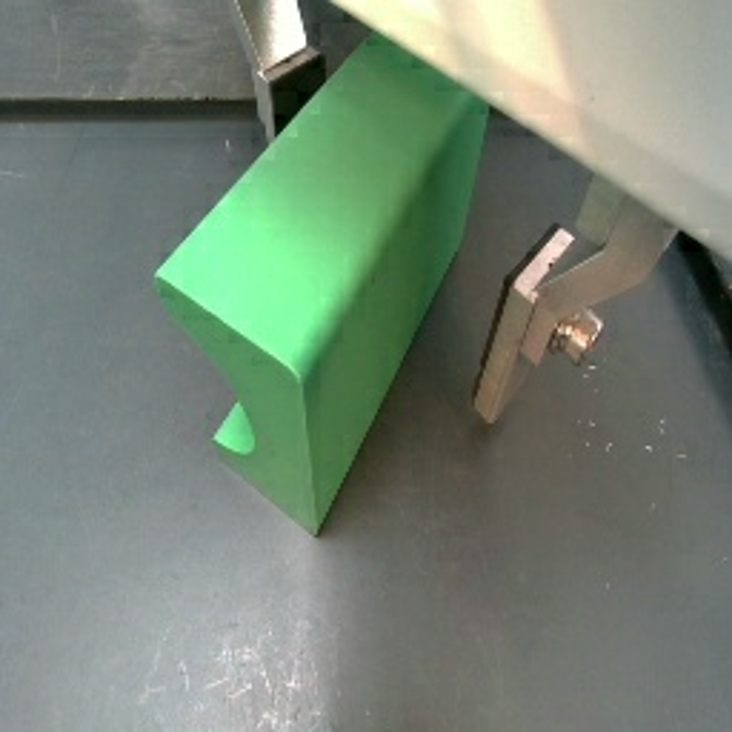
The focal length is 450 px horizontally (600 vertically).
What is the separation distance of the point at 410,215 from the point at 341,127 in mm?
24

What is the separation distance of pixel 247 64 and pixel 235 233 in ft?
0.448

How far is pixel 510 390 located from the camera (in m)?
0.126

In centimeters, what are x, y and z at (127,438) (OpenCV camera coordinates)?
(-6.9, 1.6, 13.4)

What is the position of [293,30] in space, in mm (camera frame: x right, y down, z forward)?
(-21, -83, 146)

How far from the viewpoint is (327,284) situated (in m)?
0.084

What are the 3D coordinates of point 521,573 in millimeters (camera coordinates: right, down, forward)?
(44, 41, 120)

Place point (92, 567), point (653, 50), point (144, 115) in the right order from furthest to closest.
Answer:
point (144, 115) → point (92, 567) → point (653, 50)

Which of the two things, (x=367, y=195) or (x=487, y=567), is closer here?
(x=367, y=195)

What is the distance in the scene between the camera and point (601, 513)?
127 millimetres

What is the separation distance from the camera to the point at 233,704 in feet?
0.344

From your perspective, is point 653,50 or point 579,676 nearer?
point 653,50

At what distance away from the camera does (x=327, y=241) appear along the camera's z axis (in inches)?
3.50

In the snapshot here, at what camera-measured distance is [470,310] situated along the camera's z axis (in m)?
0.159

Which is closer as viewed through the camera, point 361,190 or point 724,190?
point 724,190

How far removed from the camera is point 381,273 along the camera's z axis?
0.316 feet

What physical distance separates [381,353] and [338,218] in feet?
0.113

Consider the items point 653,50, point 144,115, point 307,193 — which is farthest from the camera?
point 144,115

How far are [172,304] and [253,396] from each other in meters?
0.021

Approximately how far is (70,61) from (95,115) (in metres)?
0.018

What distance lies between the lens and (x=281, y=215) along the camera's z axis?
92 millimetres

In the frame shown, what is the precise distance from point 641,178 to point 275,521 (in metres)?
0.102

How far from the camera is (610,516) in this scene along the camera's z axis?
12.7 cm
